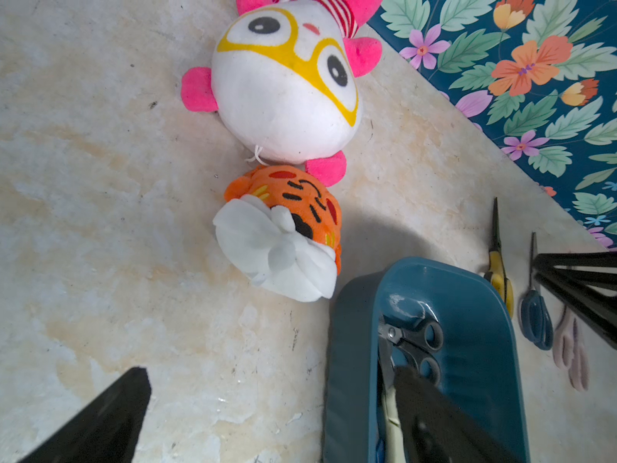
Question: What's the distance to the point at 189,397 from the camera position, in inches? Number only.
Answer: 6.6

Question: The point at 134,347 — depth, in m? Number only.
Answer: 0.156

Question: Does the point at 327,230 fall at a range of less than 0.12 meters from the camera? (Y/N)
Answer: N

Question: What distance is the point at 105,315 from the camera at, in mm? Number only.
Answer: 151

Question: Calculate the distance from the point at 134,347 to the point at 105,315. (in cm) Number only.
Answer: 2.6

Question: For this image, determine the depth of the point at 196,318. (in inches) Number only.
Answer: 7.1

